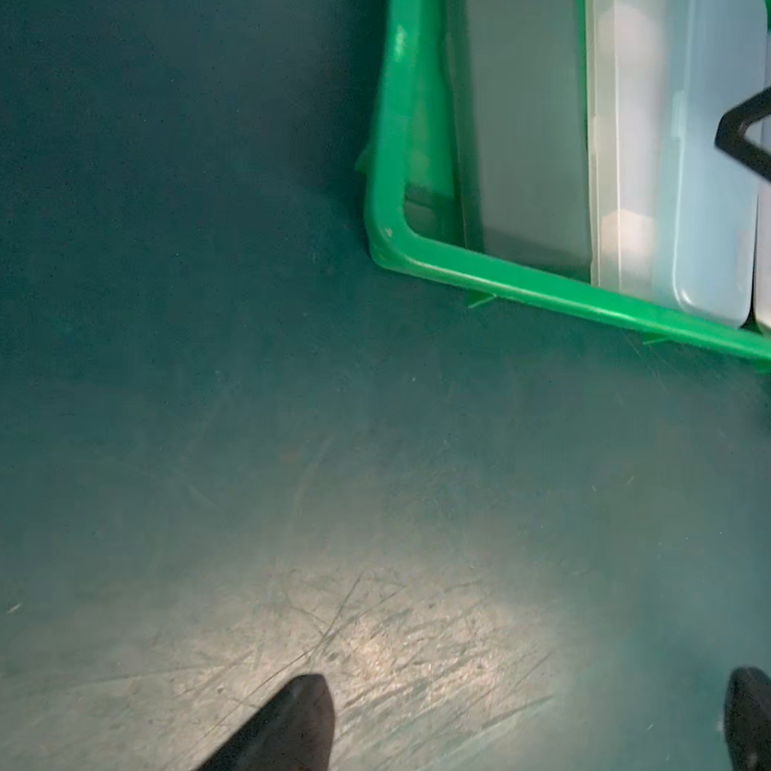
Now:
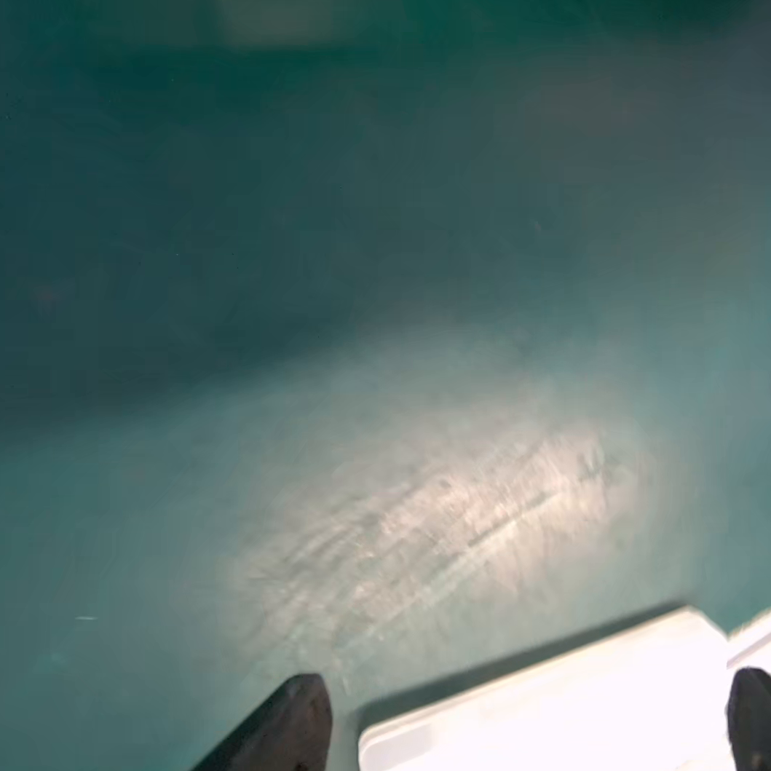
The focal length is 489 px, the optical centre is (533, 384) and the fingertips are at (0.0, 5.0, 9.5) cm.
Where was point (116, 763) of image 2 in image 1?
out of view
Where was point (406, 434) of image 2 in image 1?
[468, 617]
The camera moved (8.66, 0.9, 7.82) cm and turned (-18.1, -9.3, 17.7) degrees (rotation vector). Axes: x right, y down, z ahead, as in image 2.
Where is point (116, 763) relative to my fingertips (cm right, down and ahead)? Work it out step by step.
In image 1: out of view, so can't triangulate
Depth by eye ≈ 17.5 cm
Right of the camera ≈ -15.0 cm
Down from the camera ≈ 12.7 cm
Offset = (right, down, depth) − fingertips = (-15.0, 12.7, 17.5) − (0.0, 5.0, 9.5) = (-15.0, 7.7, 8.0) cm
Is that point where the fingertips would close? no
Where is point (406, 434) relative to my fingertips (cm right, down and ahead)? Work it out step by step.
In image 1: (468, 617)
Lens distortion: small
Corrected for the turn = (468, 617) rotated by (18.1, 9.3, -17.7) degrees = (594, 445)
Parallax in x = 594 − 406 = 188 px
Pixels from centre = 594 − 533 = 61 px
Depth = (focal length × move right − pixels from centre × move ahead) ÷ parallax = (489 × 8.66 − 61 × 7.82) ÷ 188 = (4234.74 − 477.02) ÷ 188 = 3757.72 ÷ 188 = 20.0 cm
Right of the camera = (x − centre x) × depth ÷ focal length = (406 − 533) × 20.0 ÷ 489 = -5.2 cm
Down from the camera = (y − centre y) × depth ÷ focal length = (434 − 384) × 20.0 ÷ 489 = 2.0 cm
Offset = (right, down, depth) − fingertips = (-5.2, 2.0, 20.0) − (0.0, 5.0, 9.5) = (-5.2, -3.0, 10.5) cm
Is that point where the fingertips would close? no
